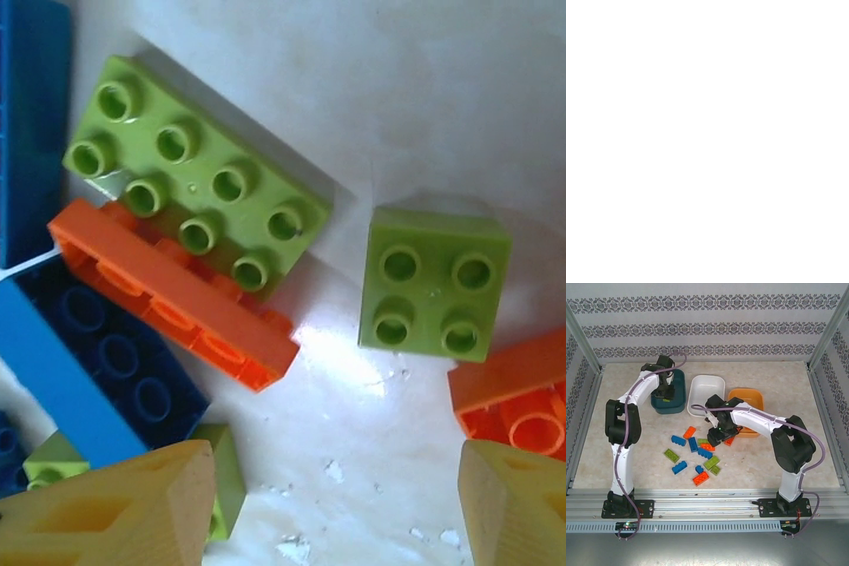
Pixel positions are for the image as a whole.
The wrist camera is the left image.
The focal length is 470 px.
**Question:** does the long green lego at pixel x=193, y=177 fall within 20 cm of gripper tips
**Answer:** yes

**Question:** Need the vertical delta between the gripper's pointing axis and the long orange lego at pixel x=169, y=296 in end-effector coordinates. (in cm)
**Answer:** 2.4 cm up

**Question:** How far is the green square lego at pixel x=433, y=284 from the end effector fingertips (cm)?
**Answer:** approximately 4.5 cm

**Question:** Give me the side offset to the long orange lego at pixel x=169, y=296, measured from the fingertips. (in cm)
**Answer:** 3.8 cm to the left

